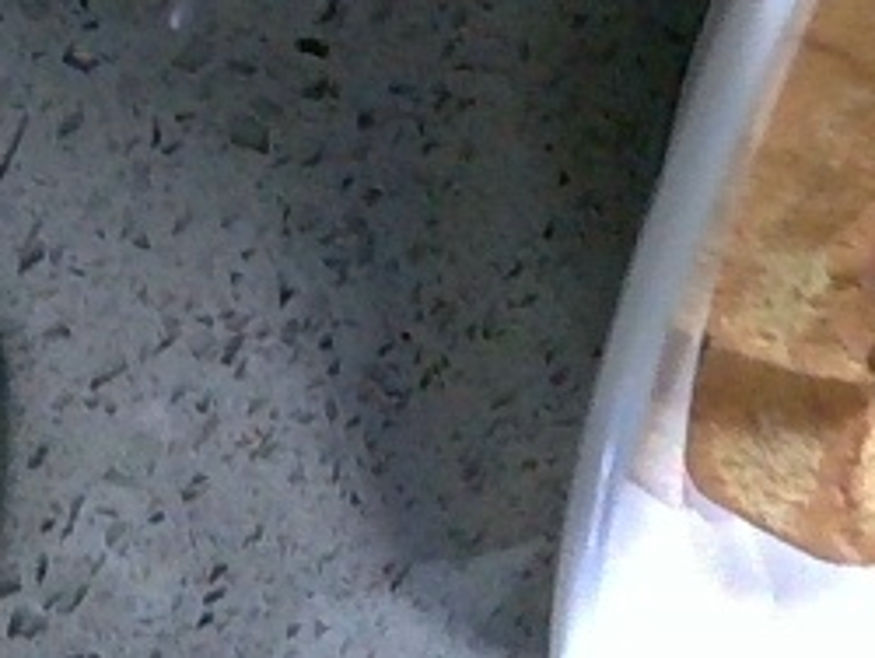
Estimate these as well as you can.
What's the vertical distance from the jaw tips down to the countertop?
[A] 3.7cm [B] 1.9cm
[B] 1.9cm
